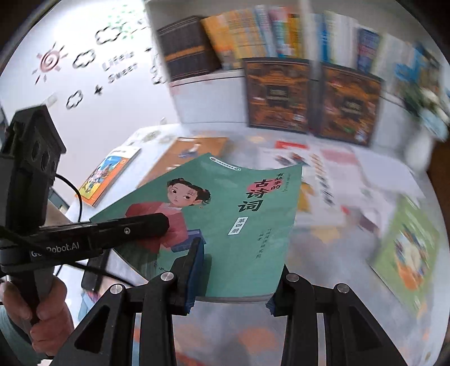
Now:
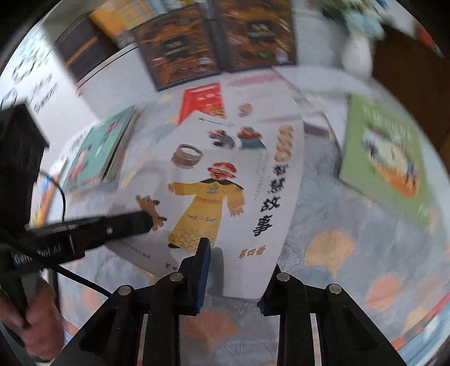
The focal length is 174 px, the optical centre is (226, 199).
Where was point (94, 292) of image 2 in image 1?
hidden
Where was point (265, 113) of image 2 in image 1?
[339, 197]
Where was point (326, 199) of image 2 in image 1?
[357, 276]
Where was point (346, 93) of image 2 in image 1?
[399, 191]
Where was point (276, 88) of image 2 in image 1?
[351, 173]
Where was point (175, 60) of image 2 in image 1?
[274, 107]
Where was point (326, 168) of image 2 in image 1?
[364, 254]
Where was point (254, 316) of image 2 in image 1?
hidden
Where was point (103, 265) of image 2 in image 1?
hidden
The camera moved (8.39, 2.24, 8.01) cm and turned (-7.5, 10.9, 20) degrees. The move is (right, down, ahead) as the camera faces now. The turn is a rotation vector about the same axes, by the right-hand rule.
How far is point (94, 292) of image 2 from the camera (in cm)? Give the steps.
Same point in image 1: hidden, so can't triangulate
Depth ≈ 17.3 cm
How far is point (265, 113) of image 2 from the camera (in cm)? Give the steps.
Same point in image 1: (339, 197)
Lens distortion: too large to triangulate
Depth ≈ 23.9 cm
